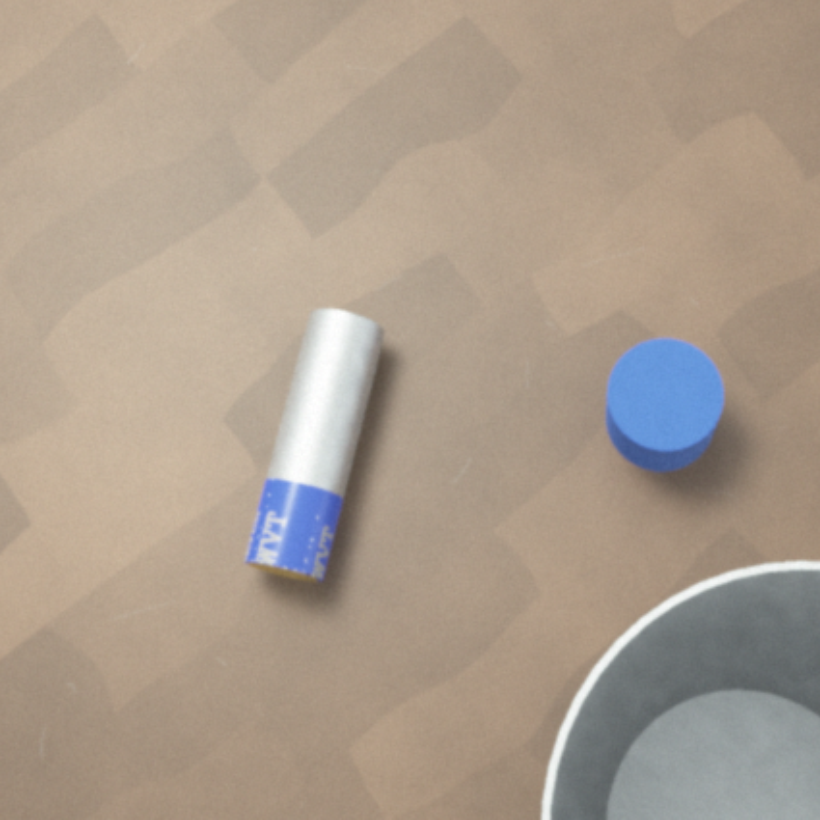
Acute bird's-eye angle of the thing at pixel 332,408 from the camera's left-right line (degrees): 77
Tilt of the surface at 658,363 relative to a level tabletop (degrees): 0
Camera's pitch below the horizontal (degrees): 74
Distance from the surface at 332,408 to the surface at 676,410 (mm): 89
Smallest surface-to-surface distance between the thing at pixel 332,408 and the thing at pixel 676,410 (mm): 63
